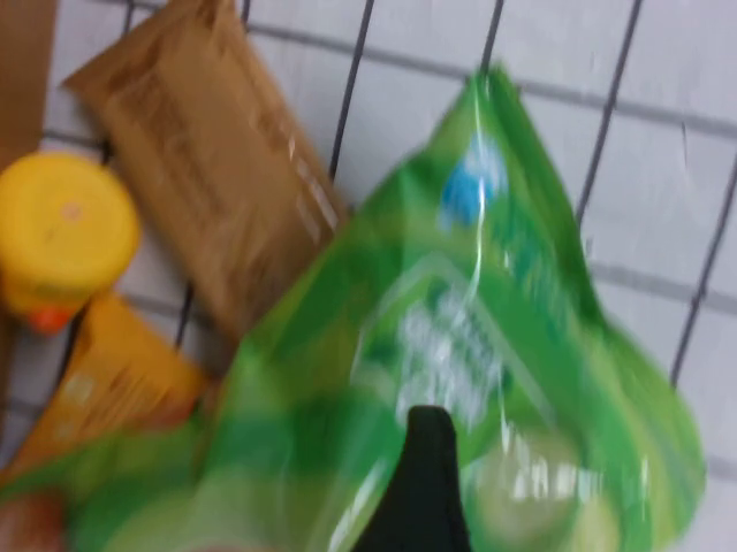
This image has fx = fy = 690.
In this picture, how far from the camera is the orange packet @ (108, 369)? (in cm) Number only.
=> 22.8
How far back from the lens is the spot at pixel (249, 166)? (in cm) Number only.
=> 21.9
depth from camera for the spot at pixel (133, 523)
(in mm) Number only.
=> 165
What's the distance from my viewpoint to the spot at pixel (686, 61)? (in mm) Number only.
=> 207
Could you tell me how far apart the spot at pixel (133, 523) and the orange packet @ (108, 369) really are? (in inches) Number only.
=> 2.9
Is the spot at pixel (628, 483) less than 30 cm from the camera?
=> Yes
